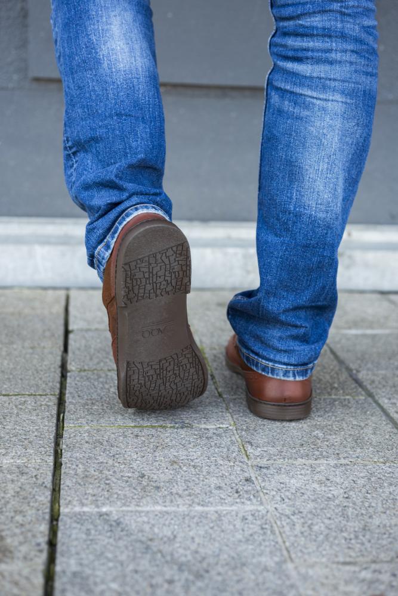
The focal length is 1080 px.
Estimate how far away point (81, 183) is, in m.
1.321
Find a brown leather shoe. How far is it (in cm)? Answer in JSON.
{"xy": [152, 316], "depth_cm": 129.5}
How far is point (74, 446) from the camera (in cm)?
131.6
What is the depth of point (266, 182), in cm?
138.5
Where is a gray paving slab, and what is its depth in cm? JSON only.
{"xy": [154, 468], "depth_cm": 127.2}
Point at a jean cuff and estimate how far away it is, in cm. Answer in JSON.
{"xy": [276, 368], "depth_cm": 141.7}
